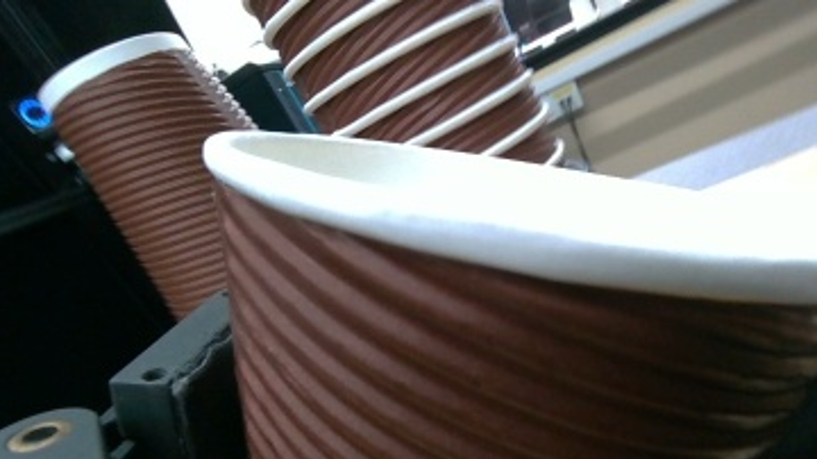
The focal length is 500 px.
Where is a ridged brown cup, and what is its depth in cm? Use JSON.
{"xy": [137, 103], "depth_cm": 18.8}
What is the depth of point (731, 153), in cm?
145.6
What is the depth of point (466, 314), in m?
0.05
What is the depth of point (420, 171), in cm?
11.4
